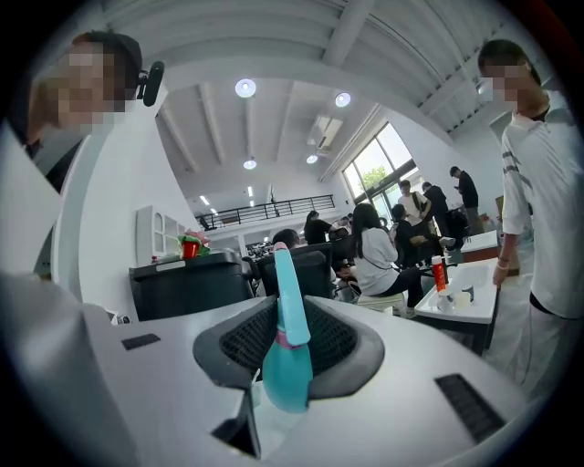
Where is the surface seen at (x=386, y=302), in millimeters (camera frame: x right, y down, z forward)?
(733, 558, 879)

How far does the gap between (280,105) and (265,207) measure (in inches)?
169.45

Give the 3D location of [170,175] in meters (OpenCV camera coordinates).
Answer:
(-2.422, -1.098, 2.089)

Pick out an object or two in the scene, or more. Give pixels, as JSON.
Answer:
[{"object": "spray bottle", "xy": [287, 369]}]

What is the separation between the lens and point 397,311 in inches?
43.80

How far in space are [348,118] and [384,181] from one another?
2.765 meters

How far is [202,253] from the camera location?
559 mm

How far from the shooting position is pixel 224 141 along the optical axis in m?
4.769

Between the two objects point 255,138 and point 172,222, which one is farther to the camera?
point 255,138

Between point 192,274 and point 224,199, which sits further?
point 224,199

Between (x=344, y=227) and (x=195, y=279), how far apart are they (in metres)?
2.097

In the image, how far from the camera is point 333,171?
6.322 meters

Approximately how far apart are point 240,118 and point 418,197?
19.235 ft

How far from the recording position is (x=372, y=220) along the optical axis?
1.054 meters

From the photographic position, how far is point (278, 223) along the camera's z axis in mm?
6277

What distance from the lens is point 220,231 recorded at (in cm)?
578.9

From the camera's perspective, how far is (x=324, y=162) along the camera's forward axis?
20.615 feet

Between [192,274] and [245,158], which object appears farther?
[245,158]
